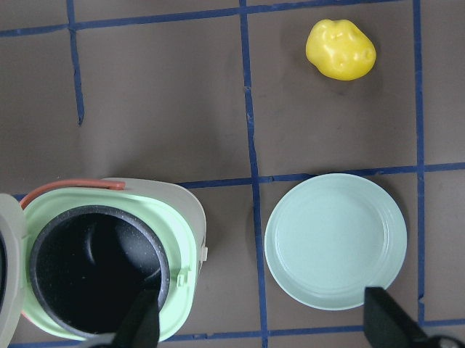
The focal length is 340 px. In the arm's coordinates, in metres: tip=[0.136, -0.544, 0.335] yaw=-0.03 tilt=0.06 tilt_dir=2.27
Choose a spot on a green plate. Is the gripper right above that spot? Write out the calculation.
Green plate: pixel (336, 232)
Where the gripper would land: (252, 201)
Gap right in the picture: about 0.123 m
Gap up in the picture: about -0.045 m
Picture right, in the arm's axes = (cos(yaw), sin(yaw)) = (cos(-0.03), sin(-0.03)) = (1.000, -0.030)
Picture up, in the arm's axes = (-sin(yaw), cos(yaw)) = (0.030, 1.000)
Move = gap right * picture right + gap up * picture up = 0.123 * (1.000, -0.030) + (-0.045) * (0.030, 1.000) = (0.122, -0.049) m
New position = tip + move = (0.136, -0.544) + (0.122, -0.049) = (0.258, -0.593) m
Distance to move = sqrt(0.122^2 + (-0.049)^2) = 0.131 m
Lined up (within 0.02 m)? 0.131 >= 0.02, so no
